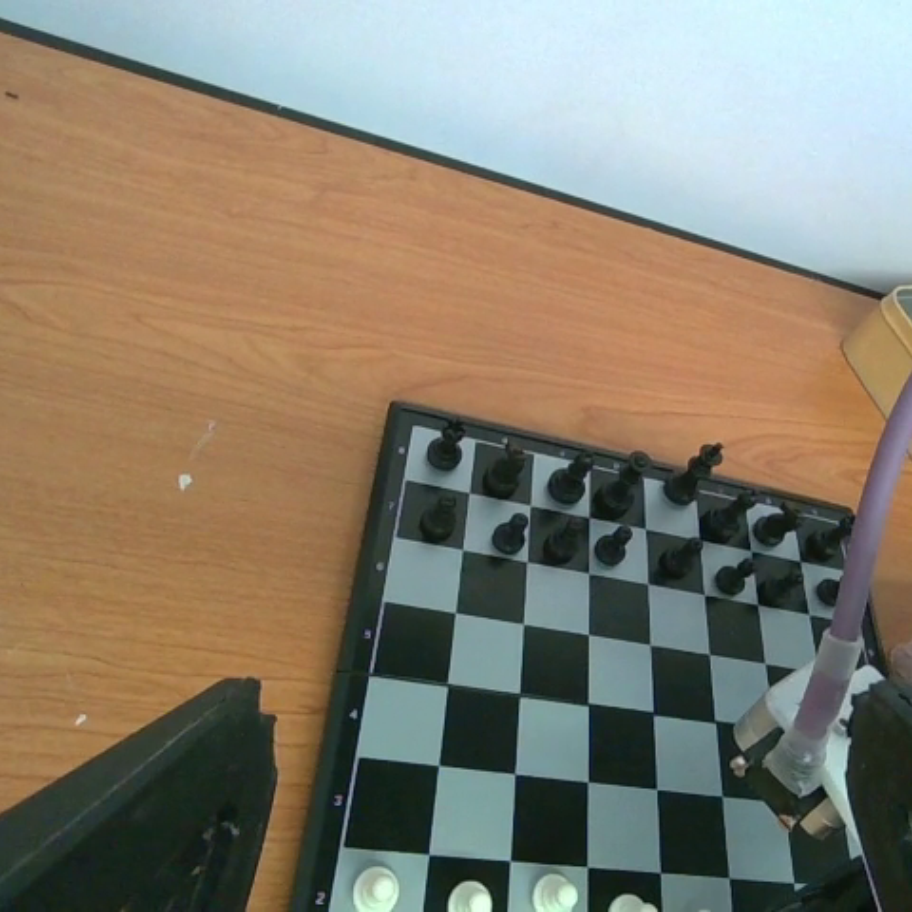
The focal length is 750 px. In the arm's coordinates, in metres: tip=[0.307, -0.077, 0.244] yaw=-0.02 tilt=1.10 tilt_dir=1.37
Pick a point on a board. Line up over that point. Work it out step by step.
Board: pixel (531, 717)
Going straight down, the gripper lands at: (354, 898)
Error right in the picture ~ 0.063 m
Error up in the picture ~ 0.070 m
Picture right, in the arm's axes = (cos(yaw), sin(yaw)) = (cos(-0.02), sin(-0.02)) = (1.000, -0.020)
Picture up, in the arm's axes = (-sin(yaw), cos(yaw)) = (0.020, 1.000)
Move = error right * picture right + error up * picture up = 0.063 * (1.000, -0.020) + 0.070 * (0.020, 1.000) = (0.064, 0.069) m
New position = tip + move = (0.307, -0.077) + (0.064, 0.069) = (0.371, -0.008) m
Distance to move = sqrt(0.064**2 + 0.069**2) = 0.094 m
Lined up already (within 0.02 m)? 0.094 >= 0.02, so no
